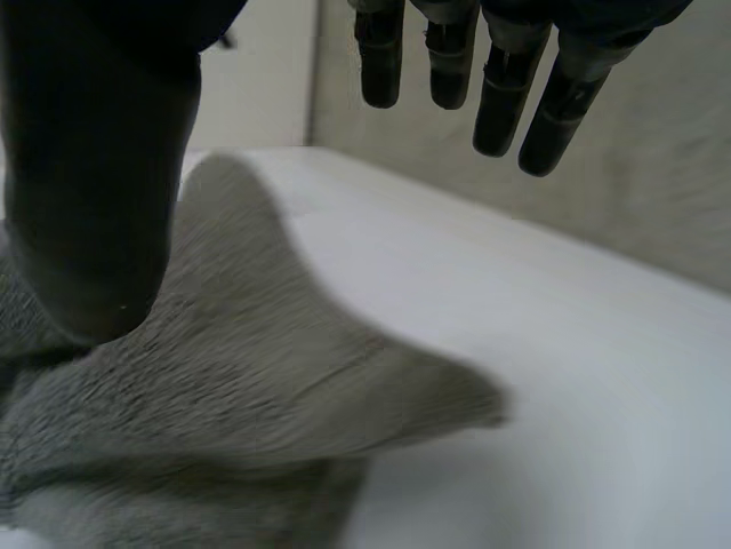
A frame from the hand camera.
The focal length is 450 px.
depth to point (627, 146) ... 55.6 centimetres
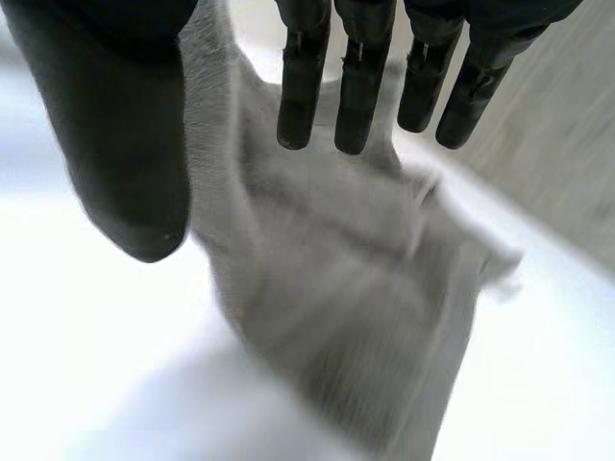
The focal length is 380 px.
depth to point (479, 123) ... 67.5 centimetres
